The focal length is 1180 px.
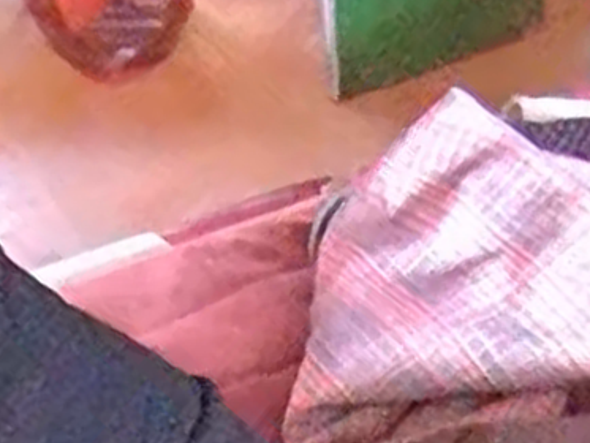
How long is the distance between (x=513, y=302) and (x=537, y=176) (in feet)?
0.296

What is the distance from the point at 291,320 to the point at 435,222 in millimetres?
150

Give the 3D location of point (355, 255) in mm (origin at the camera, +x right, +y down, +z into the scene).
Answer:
(40, 23, 777)

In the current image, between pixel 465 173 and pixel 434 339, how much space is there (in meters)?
0.134

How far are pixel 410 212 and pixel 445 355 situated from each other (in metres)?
0.135

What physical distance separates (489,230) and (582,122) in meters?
0.231

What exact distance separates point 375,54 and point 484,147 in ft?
5.588

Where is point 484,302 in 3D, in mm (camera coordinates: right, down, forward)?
(114, 49, 702)

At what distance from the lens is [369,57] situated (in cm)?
242.8

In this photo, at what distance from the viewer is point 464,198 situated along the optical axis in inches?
29.84

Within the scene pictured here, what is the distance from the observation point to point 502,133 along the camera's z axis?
759 millimetres

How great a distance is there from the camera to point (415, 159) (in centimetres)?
79.5

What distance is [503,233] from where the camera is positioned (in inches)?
29.06

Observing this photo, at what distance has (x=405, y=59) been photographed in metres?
2.434

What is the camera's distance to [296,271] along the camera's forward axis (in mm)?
876

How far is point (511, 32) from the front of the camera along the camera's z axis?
8.038 ft

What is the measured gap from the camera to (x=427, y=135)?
2.575 ft

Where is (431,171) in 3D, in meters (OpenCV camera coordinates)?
(0.092, -0.033, 0.789)
